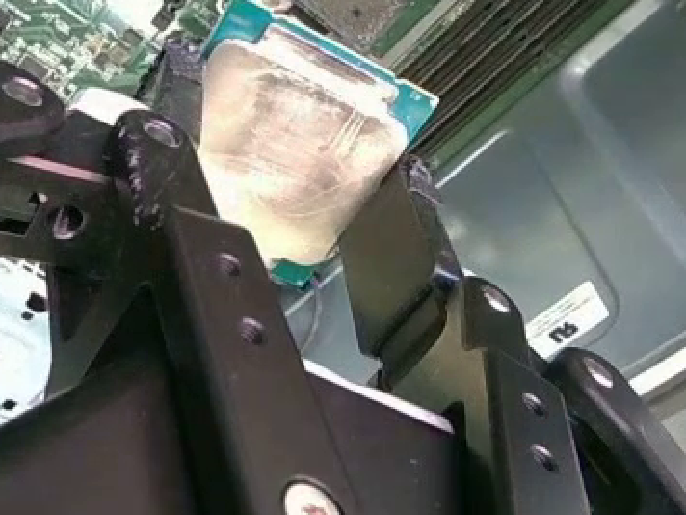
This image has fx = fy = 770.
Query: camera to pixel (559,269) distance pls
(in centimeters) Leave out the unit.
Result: 26.7
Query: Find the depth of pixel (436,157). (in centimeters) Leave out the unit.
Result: 33.8
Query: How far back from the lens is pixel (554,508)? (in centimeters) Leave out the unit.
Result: 8.4
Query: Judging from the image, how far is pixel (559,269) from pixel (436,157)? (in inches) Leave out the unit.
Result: 3.6
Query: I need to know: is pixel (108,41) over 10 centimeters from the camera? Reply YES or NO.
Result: YES
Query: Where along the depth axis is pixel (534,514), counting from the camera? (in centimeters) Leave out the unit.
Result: 8.2
